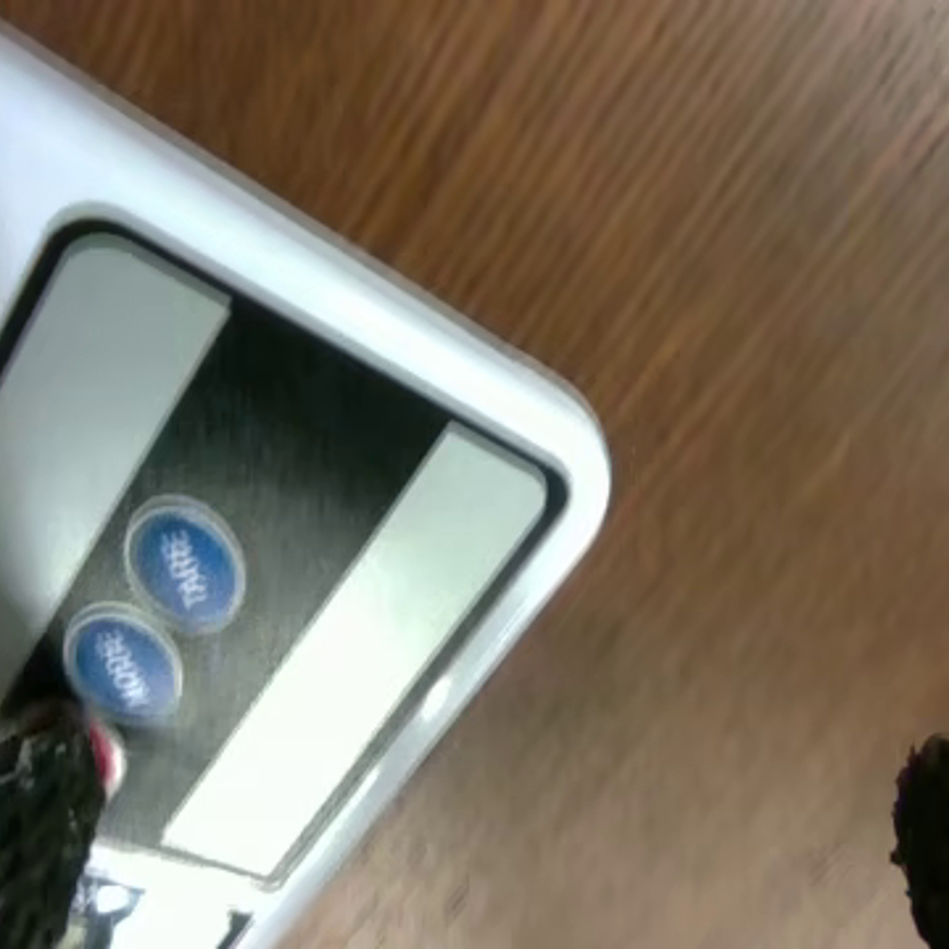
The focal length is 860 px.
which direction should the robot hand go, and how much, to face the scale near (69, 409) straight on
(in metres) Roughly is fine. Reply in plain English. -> Needs 0.04 meters to the left and 0.04 meters up to point at the scale.
